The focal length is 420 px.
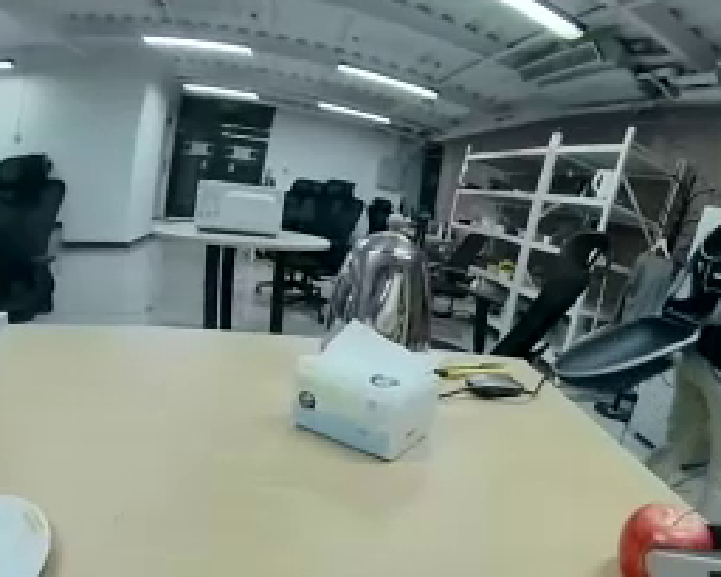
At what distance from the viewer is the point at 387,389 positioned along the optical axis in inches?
16.79

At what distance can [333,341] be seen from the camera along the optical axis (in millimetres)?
519

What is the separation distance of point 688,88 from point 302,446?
3.548m

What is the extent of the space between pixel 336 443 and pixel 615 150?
3.067 meters

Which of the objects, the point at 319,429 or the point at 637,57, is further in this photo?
the point at 637,57

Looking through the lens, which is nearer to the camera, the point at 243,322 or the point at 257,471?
the point at 257,471

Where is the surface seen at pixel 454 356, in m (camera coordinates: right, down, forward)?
(0.172, 0.123, 0.810)

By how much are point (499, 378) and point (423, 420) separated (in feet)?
0.841

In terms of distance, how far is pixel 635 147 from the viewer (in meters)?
2.665

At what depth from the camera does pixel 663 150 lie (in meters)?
2.968

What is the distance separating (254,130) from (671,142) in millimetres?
5505

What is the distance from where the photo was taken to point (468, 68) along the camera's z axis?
4.828m

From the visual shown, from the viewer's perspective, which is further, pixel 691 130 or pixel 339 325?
pixel 691 130

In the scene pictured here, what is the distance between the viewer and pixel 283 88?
6.327 metres

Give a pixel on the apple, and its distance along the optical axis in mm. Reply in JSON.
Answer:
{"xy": [637, 541], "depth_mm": 232}

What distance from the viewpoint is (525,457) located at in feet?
1.478

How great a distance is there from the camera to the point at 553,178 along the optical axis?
4017mm

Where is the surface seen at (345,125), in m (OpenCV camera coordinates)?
(-0.299, -2.211, 6.391)
